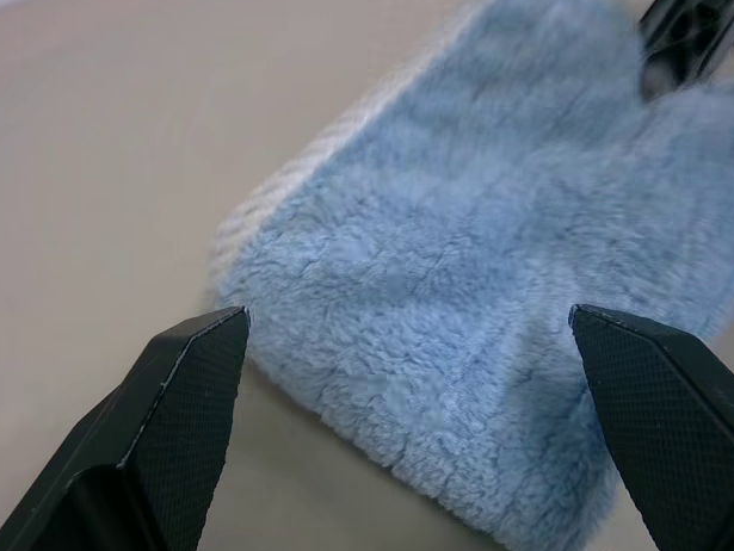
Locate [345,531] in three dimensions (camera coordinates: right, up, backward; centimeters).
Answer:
(-0.4, -5.1, -9.3)

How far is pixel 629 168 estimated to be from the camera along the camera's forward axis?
12.2cm

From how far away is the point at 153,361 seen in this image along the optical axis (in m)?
0.070

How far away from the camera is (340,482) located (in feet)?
0.322

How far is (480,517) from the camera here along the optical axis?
0.304 feet

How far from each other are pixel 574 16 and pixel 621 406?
11.5 centimetres

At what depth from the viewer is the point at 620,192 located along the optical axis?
0.119m

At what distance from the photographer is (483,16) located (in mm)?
136

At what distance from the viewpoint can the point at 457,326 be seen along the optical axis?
107 mm

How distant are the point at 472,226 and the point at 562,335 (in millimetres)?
33

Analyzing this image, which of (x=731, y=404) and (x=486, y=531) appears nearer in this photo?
(x=731, y=404)

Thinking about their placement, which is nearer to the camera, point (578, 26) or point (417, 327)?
point (417, 327)

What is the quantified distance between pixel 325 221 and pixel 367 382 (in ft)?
0.123

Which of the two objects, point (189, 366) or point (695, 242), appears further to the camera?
point (695, 242)

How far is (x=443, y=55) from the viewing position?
133mm

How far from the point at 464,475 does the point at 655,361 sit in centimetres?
4.3

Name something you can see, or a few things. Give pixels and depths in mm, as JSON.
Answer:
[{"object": "towel", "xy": [462, 279], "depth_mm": 110}]

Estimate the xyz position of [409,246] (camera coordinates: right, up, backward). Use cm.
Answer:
(1.0, 0.7, -10.9)
